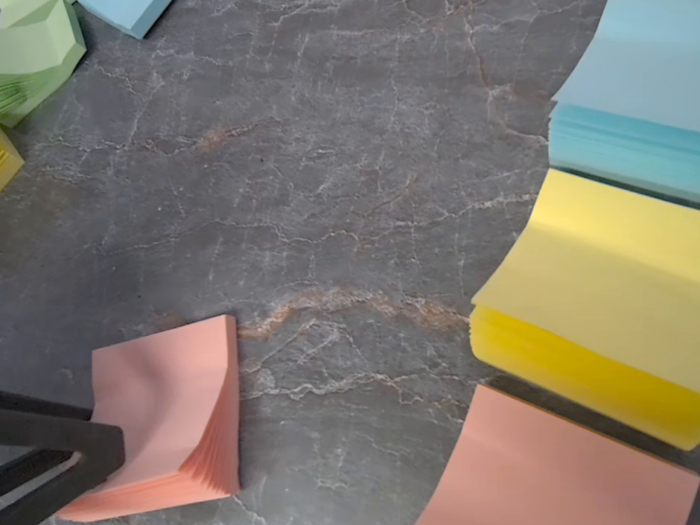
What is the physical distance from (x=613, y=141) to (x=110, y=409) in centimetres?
24.2

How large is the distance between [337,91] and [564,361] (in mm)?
179

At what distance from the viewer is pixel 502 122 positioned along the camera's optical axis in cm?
22.5

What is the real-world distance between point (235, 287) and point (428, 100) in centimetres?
12.6

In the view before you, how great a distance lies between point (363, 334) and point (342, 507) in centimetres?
6.7

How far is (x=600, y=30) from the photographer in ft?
0.68

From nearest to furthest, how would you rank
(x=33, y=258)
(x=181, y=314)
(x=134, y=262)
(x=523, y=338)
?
1. (x=523, y=338)
2. (x=181, y=314)
3. (x=134, y=262)
4. (x=33, y=258)

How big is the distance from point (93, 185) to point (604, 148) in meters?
0.28

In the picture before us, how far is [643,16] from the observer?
0.660ft

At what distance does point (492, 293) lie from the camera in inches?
6.51

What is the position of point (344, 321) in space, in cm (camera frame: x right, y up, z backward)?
(-0.1, -2.5, -22.3)

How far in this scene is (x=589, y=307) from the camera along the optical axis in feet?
0.52

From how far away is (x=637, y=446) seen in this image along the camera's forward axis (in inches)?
6.32

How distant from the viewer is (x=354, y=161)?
0.823 feet

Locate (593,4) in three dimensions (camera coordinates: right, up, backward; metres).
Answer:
(0.112, 0.108, -0.226)

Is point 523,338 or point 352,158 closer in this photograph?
point 523,338

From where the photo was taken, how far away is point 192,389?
23.1 cm

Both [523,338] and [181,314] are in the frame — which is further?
[181,314]

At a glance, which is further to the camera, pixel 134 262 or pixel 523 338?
pixel 134 262

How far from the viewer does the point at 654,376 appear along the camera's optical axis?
0.13 metres

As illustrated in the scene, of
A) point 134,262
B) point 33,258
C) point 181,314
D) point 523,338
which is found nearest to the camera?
point 523,338

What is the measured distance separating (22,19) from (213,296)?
0.27 metres

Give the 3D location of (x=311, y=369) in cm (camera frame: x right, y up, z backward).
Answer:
(-1.6, -4.5, -22.2)
